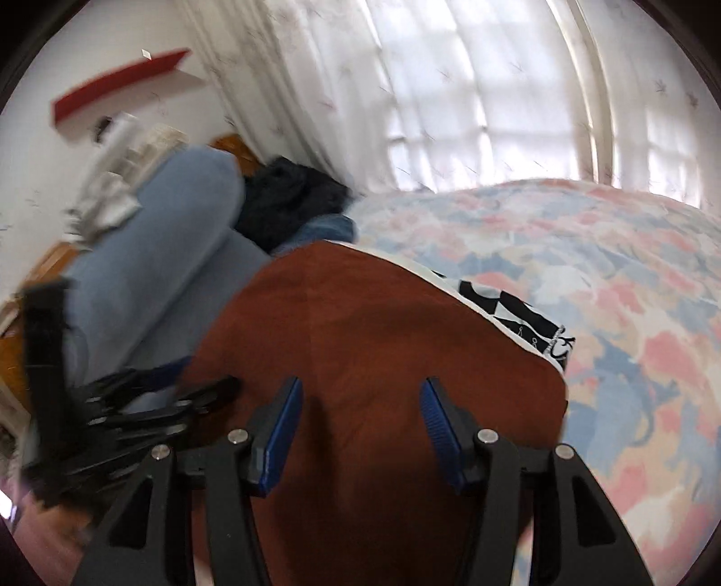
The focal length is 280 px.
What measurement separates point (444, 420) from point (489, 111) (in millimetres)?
962

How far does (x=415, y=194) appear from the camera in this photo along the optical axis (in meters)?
0.858

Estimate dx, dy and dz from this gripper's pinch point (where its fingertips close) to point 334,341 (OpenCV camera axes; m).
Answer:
(-0.018, -0.017, 0.045)

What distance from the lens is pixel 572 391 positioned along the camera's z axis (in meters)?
0.247

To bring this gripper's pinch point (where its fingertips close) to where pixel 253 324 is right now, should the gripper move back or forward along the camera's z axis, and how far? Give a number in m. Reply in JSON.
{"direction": "forward", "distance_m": 0.068}

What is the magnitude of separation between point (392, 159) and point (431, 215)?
44.8cm

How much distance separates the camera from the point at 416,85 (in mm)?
684

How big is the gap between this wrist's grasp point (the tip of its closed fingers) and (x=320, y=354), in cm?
4.9

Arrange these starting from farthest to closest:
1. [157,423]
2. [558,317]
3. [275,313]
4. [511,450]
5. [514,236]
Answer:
[514,236] > [558,317] > [275,313] > [157,423] > [511,450]

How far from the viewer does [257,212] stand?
0.877 m

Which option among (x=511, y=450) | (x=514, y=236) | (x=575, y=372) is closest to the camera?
(x=511, y=450)

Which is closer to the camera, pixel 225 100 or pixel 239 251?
pixel 239 251

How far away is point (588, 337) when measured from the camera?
0.281m

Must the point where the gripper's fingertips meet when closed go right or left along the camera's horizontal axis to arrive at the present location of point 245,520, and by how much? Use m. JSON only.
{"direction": "left", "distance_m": 0.027}

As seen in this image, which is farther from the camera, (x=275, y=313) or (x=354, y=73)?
(x=354, y=73)

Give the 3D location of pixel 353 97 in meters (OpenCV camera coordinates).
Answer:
(-0.029, -0.754, 0.765)

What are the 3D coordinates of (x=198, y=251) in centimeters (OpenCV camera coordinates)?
(-35.8, -13.0, 52.2)

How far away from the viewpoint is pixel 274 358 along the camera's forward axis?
0.175 meters

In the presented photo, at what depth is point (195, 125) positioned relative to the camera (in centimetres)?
90.8

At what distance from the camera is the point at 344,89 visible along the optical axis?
739 millimetres

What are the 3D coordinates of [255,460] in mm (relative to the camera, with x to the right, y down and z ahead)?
(-30, 42, 66)

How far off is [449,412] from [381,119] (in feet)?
3.505

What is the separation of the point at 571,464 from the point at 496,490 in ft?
0.095

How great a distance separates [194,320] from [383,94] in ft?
3.150

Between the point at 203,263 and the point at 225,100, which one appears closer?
the point at 203,263

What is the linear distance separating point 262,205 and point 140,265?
0.568 m

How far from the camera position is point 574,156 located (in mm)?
590
